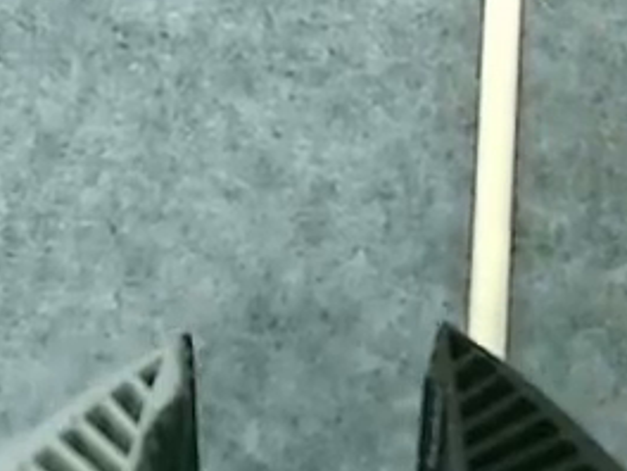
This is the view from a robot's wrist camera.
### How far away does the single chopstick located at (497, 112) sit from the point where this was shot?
6.9 in or so.

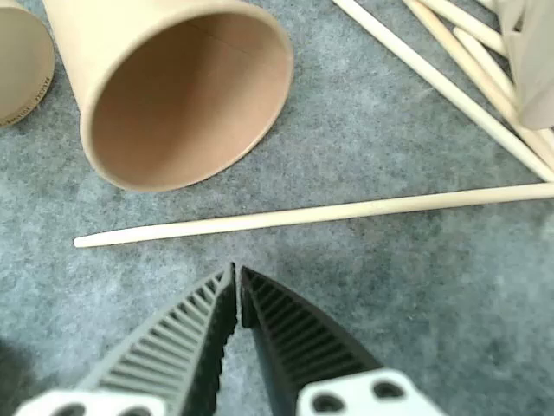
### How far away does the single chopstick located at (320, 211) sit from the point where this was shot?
6.0 in or so.

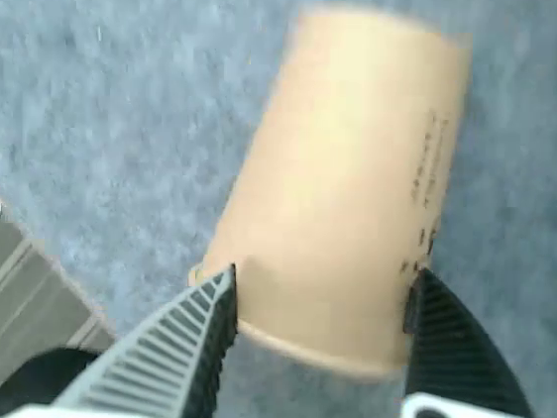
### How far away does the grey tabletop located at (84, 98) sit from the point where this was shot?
7.1 in or so.

